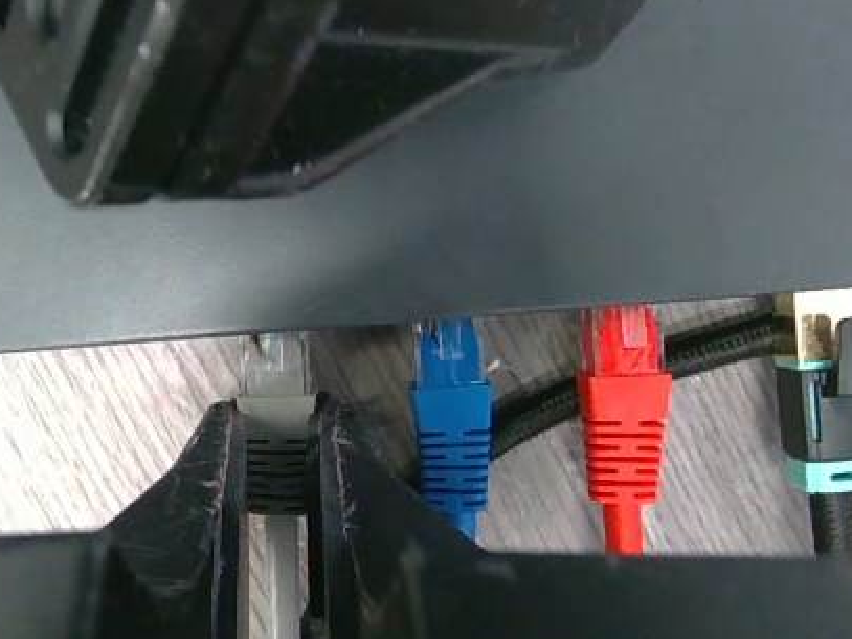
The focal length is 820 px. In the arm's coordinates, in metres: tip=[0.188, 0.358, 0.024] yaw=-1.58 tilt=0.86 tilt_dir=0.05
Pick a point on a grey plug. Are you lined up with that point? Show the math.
Grey plug: pixel (277, 373)
Going straight down, the gripper lands at: (291, 425)
Offset right in the image ≈ -0.001 m
Offset up in the image ≈ 0.011 m
Image right, in the arm's axes = (cos(yaw), sin(yaw)) = (cos(-1.58), sin(-1.58)) = (-0.009, -1.000)
Image up, in the arm's axes = (-sin(yaw), cos(yaw)) = (1.000, -0.009)
Move = offset right * image right + offset up * image up = -0.001 * (-0.009, -1.000) + 0.011 * (1.000, -0.009) = (0.011, 0.001) m
Target = tip + move = (0.188, 0.358) + (0.011, 0.001) = (0.199, 0.359) m
Length of the move = sqrt(0.011^2 + 0.001^2) = 0.011 m
Lined up (within 0.02 m)? 0.011 < 0.02, so yes
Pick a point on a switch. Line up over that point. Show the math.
Switch: pixel (681, 139)
Going straight down, the gripper lands at: (291, 425)
Offset right in the image ≈ 0.061 m
Offset up in the image ≈ 0.047 m
Image right, in the arm's axes = (cos(yaw), sin(yaw)) = (cos(-1.58), sin(-1.58)) = (-0.009, -1.000)
Image up, in the arm's axes = (-sin(yaw), cos(yaw)) = (1.000, -0.009)
Move = offset right * image right + offset up * image up = 0.061 * (-0.009, -1.000) + 0.047 * (1.000, -0.009) = (0.046, -0.061) m
Target = tip + move = (0.188, 0.358) + (0.046, -0.061) = (0.234, 0.297) m
Length of the move = sqrt(0.046^2 + (-0.061)^2) = 0.076 m
Lined up already (within 0.02 m)? 0.076 >= 0.02, so no
